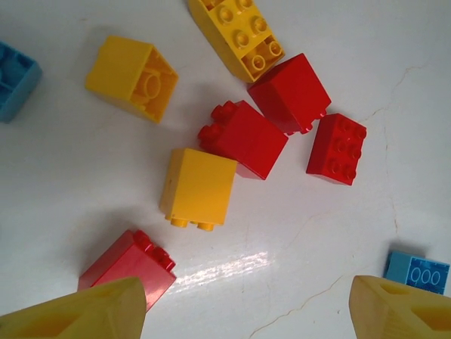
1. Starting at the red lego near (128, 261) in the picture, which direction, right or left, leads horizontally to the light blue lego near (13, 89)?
Left.
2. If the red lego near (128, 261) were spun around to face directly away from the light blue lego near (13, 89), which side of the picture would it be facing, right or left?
Right.
